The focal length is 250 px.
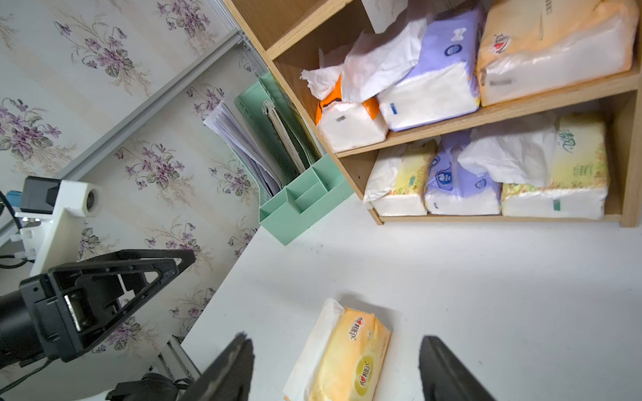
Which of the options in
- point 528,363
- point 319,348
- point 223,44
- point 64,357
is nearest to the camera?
point 64,357

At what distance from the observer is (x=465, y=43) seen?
0.773 feet

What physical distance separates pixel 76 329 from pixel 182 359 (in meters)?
0.458

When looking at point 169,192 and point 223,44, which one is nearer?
point 169,192

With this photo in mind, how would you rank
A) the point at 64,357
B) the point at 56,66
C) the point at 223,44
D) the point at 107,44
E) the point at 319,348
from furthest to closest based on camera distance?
1. the point at 223,44
2. the point at 107,44
3. the point at 56,66
4. the point at 319,348
5. the point at 64,357

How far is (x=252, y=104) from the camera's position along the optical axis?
0.748m

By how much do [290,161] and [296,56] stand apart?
16.85 inches

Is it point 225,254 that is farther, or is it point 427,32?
point 225,254

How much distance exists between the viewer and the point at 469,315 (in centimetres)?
29.5

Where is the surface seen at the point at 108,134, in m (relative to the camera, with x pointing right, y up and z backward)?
(-0.455, 0.132, -0.560)

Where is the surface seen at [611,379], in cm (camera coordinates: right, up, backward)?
(24.8, -14.2, -20.4)

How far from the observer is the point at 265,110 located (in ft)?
2.239

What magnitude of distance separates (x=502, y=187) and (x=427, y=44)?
192 millimetres

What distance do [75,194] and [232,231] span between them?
543 millimetres

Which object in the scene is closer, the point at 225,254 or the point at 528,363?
the point at 528,363

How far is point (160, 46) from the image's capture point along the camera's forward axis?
2.150 ft

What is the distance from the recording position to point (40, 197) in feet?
0.760

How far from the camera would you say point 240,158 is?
1.927ft

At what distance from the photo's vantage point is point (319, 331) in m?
0.329

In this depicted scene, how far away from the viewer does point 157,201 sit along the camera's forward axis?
2.130 ft

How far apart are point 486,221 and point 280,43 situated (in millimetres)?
346

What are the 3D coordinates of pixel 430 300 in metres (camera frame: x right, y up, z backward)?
(0.148, -0.126, -0.332)

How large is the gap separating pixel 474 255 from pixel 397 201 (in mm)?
131
